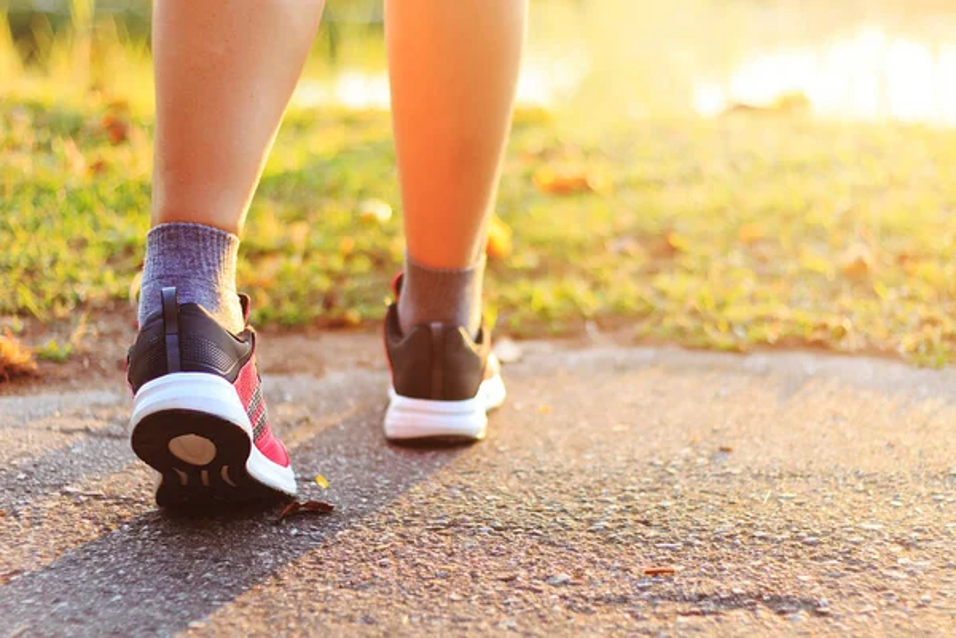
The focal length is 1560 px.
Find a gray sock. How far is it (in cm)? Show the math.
Pixel: (193, 271)
Edge pixels: (147, 240), (244, 321)
Apparent size = √((244 − 147)² + (321 − 240)²) = 126 px
Real size ≈ 8.1 cm
Distance = focal length × real size / apparent size = 1560 × 8.1 / 126 = 100.3 cm
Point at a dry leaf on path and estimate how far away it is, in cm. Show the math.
Pixel: (305, 509)
Edge pixels: (279, 514), (333, 506)
Apparent size = √((333 − 279)² + (514 − 506)²) = 55 px
Real size ≈ 3.7 cm
Distance = focal length × real size / apparent size = 1560 × 3.7 / 55 = 104.9 cm
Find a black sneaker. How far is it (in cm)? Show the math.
Pixel: (203, 410)
Edge pixels: (163, 289), (238, 500)
Apparent size = √((238 − 163)² + (500 − 289)²) = 224 px
Real size ≈ 13.7 cm
Distance = focal length × real size / apparent size = 1560 × 13.7 / 224 = 95.4 cm
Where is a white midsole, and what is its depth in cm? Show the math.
Pixel: (215, 405)
Edge pixels: (153, 380), (293, 474)
Apparent size = √((293 − 153)² + (474 − 380)²) = 169 px
Real size ≈ 10.2 cm
Distance = focal length × real size / apparent size = 1560 × 10.2 / 169 = 94.2 cm
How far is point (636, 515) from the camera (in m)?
1.06
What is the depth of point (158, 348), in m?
0.96
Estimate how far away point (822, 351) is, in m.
1.53
